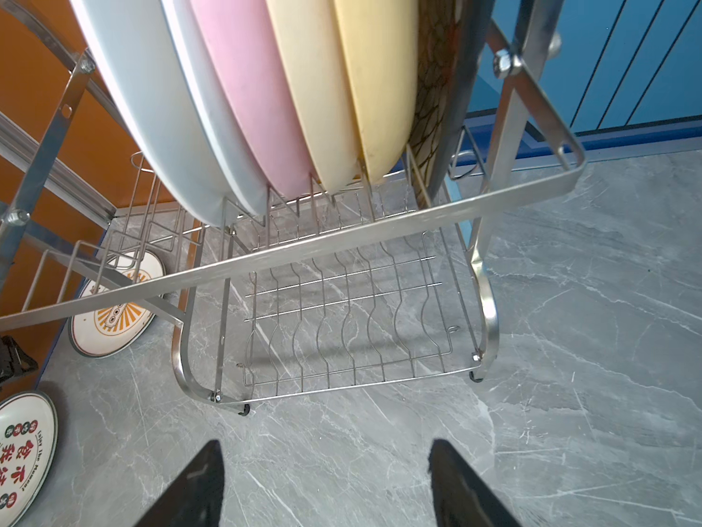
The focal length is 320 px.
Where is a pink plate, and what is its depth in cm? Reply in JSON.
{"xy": [234, 24], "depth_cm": 9.3}
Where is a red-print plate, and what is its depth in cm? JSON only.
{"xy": [4, 459], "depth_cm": 50.9}
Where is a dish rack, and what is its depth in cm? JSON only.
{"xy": [300, 258], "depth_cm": 13.6}
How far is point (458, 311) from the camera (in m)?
0.428
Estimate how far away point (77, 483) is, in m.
0.463
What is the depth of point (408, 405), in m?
0.394
